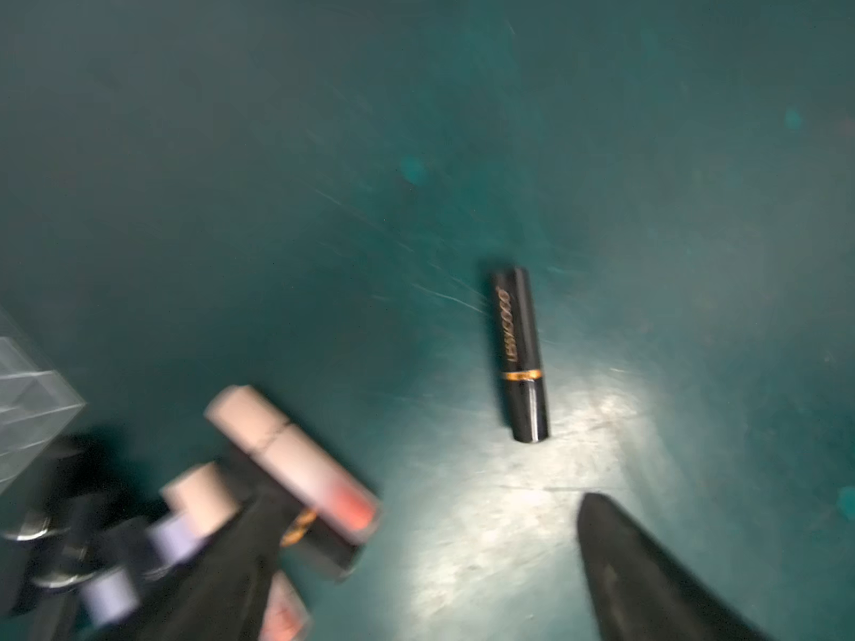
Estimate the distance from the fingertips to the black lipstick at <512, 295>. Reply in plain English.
The gap from the gripper tips to the black lipstick at <512, 295> is around 11.2 centimetres.
